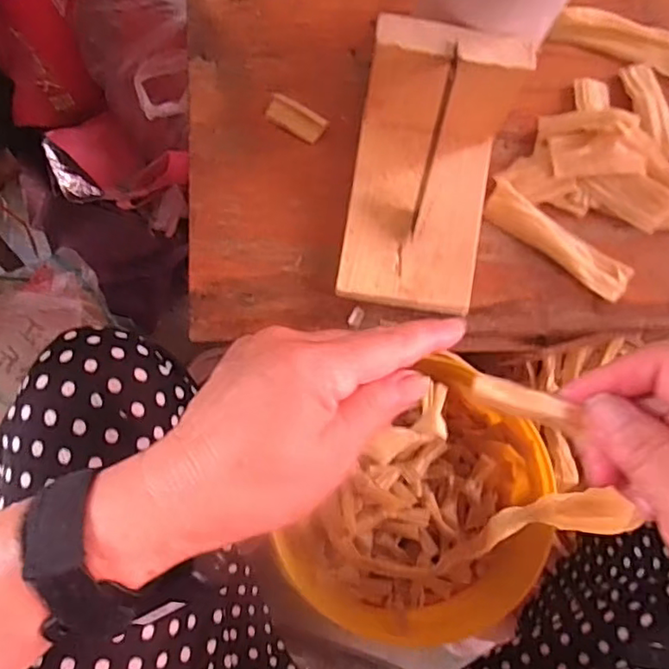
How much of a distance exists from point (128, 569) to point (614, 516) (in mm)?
232

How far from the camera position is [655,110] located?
0.366 meters

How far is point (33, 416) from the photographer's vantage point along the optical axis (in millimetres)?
307

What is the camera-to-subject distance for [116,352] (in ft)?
1.074

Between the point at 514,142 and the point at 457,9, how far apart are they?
0.333ft

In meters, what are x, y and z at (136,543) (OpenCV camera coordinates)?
(-0.074, 0.078, 0.209)

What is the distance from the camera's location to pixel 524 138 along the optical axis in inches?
14.56

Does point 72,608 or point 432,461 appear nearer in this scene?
point 72,608

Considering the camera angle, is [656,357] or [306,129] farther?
[306,129]

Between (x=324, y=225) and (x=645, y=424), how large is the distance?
200 mm

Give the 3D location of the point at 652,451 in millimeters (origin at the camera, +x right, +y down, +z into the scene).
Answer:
(119, 45, 229)

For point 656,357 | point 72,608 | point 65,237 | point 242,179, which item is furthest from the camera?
point 65,237

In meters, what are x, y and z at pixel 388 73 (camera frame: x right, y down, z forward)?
(0.026, -0.133, 0.309)

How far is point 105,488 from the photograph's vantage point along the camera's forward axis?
0.721 ft

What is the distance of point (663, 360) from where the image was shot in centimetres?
24.0

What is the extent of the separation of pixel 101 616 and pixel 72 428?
0.116m

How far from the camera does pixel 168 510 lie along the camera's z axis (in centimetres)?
21.1

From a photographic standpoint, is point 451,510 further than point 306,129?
Yes

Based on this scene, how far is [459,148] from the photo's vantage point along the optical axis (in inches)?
13.92

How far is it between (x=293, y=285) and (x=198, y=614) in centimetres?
20.9

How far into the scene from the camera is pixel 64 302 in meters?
0.589

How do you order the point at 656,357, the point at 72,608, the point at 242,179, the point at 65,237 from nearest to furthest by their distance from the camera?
the point at 72,608, the point at 656,357, the point at 242,179, the point at 65,237

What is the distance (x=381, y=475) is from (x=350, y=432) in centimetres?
32.1
